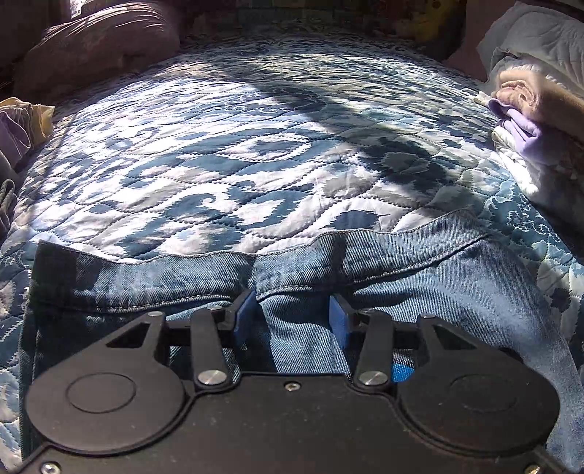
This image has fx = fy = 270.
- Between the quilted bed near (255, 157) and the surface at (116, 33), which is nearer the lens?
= quilted bed near (255, 157)
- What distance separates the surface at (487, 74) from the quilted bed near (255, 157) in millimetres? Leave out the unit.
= 1011
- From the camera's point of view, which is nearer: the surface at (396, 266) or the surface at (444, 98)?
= surface at (396, 266)
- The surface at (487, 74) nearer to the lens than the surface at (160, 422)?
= No
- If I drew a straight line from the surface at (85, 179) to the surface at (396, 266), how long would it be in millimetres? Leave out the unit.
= 316
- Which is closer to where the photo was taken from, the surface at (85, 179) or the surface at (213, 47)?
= surface at (85, 179)
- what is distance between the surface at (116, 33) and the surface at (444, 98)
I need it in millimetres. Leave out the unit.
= 993
